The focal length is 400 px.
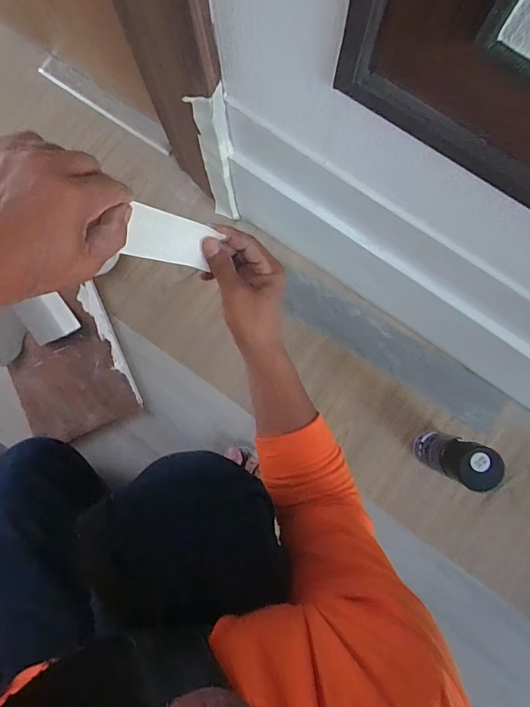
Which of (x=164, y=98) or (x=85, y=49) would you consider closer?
(x=164, y=98)

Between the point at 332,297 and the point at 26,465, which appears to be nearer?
the point at 26,465

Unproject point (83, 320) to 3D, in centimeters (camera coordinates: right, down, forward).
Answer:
(-33.3, -6.0, 72.5)

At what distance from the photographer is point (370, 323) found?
0.72 metres

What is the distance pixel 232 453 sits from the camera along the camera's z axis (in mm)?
686

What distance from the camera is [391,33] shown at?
28.2 centimetres

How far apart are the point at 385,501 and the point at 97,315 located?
0.63 meters

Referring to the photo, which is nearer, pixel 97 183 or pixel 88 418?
pixel 97 183

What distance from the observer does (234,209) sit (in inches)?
28.69

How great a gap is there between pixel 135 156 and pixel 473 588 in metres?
0.99

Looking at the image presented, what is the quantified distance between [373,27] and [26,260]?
0.29 meters

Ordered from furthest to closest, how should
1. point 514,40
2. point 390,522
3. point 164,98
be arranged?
point 390,522 → point 164,98 → point 514,40

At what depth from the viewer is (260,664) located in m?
0.24

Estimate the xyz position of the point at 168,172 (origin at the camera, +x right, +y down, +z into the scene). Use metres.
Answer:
(-0.184, -0.345, 0.753)

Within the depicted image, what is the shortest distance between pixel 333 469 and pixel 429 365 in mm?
379

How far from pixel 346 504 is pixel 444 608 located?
445 mm

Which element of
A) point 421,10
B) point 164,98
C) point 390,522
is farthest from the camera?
point 390,522

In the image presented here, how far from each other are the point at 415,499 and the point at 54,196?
71.8 centimetres

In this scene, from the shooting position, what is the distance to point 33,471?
0.55 metres

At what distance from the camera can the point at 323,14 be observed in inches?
11.56

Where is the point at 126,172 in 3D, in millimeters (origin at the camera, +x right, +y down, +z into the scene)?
(-265, -347, 756)

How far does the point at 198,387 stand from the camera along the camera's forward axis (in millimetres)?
718

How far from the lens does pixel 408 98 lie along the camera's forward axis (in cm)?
33.0
